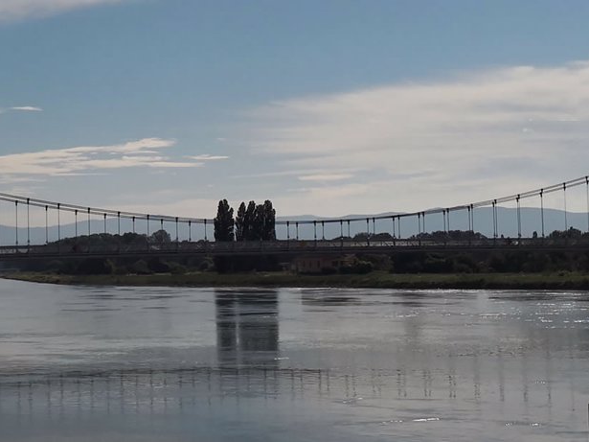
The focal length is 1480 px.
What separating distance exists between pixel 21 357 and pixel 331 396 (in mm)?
15528

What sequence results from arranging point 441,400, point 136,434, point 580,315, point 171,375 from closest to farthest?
point 136,434 < point 441,400 < point 171,375 < point 580,315

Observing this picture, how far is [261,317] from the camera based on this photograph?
72.3m

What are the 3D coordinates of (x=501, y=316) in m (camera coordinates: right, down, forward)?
(9.84, 4.58, 71.83)

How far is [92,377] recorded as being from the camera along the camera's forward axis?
38.3 m

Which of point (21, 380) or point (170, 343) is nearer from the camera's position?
point (21, 380)

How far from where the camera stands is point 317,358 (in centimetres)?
4509

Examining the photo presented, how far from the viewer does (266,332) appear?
59.5 metres

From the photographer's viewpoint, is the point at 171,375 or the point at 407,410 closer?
the point at 407,410

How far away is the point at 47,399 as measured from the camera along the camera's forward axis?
32715 millimetres

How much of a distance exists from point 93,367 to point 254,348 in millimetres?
9459

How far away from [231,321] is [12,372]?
29.1 metres

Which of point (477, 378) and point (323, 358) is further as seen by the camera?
point (323, 358)

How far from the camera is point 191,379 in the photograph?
38.1 metres

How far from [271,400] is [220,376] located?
632 centimetres

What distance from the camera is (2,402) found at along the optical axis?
32045 millimetres

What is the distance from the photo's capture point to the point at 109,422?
93.9ft

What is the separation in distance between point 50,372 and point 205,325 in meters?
25.6

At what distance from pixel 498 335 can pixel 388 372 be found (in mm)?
17994

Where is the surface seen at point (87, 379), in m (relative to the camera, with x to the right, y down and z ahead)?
(-5.31, 4.06, 37.72)

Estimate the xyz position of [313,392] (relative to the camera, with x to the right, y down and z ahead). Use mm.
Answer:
(432, 3967, 34376)

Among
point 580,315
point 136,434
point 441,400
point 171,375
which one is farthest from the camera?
point 580,315

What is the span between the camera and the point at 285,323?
66638 millimetres
